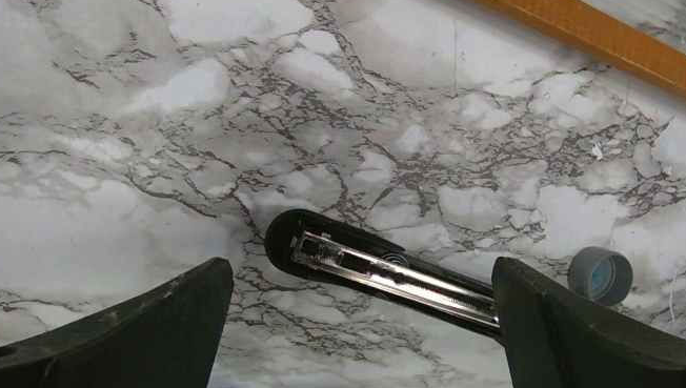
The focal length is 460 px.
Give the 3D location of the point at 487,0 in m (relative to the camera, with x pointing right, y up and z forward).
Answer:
(0.065, 0.086, 0.200)

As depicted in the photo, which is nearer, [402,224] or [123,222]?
[123,222]

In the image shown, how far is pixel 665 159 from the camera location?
25.6cm

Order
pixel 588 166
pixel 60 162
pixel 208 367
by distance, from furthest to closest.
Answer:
pixel 588 166, pixel 60 162, pixel 208 367

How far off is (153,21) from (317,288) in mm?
134

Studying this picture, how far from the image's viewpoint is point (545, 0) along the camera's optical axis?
0.203m

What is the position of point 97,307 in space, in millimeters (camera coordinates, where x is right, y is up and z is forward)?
(-102, -48, 199)

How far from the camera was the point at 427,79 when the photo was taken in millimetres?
220

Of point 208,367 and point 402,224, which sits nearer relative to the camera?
point 208,367

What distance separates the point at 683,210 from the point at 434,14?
0.200m

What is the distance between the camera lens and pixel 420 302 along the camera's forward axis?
0.662 feet

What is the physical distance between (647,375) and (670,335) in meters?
0.023

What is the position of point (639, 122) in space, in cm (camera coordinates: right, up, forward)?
(17.2, 4.2, 25.0)

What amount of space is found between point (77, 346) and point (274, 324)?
0.459 ft

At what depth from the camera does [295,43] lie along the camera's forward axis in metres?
0.205

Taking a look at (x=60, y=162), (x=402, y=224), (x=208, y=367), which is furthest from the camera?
(x=402, y=224)

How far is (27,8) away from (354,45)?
4.95 inches

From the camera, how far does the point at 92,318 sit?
98mm

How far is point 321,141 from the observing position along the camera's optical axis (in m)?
0.212

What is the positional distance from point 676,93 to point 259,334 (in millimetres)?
249

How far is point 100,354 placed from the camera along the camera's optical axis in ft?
0.266

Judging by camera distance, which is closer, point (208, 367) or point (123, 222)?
point (208, 367)

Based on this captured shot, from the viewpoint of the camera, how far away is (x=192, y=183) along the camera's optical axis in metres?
0.202
